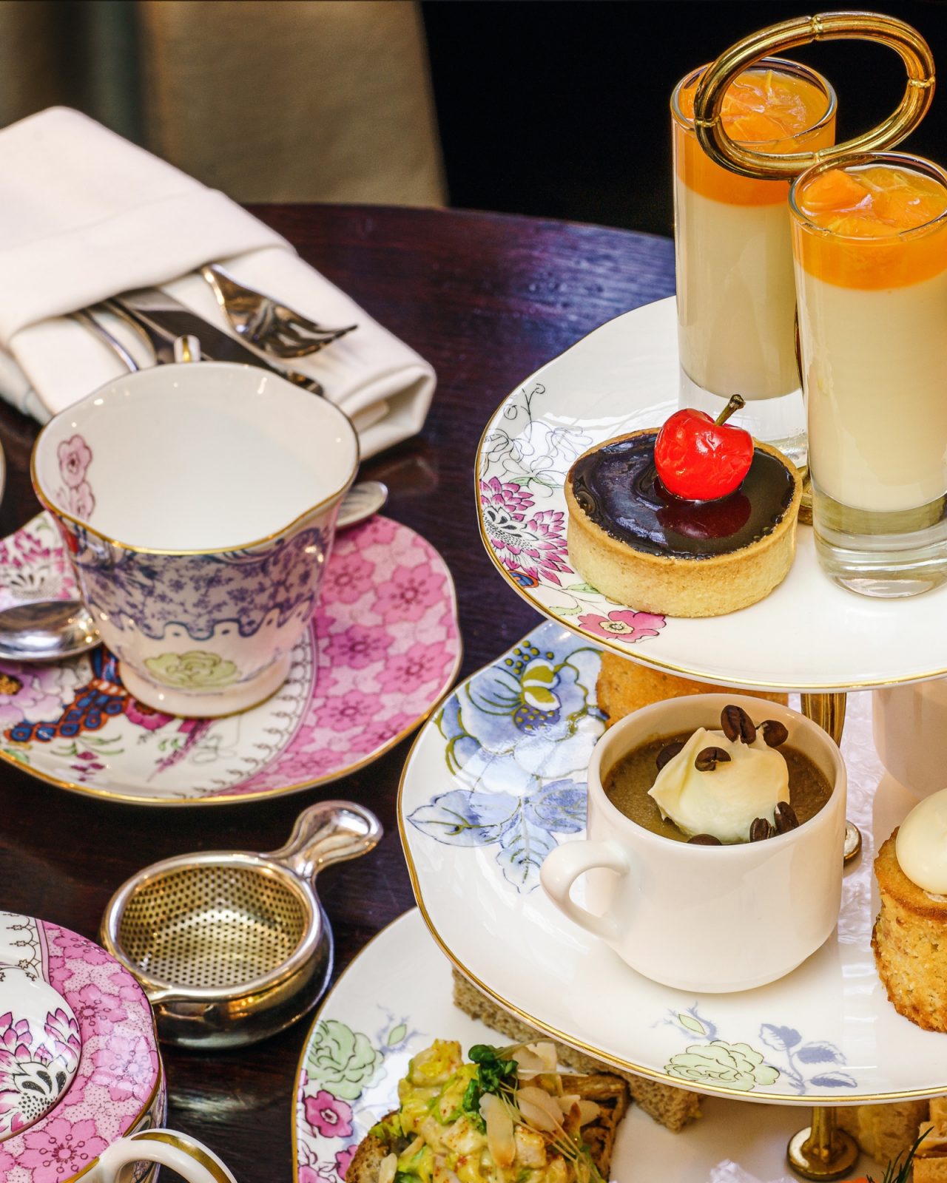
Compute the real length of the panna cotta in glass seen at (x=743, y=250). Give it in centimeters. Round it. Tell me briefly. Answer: 8 cm or so.
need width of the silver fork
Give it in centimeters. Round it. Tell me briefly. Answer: Around 2 cm across.
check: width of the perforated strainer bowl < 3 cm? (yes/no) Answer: no
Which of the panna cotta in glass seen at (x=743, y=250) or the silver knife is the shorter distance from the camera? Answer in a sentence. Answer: The panna cotta in glass is nearer.
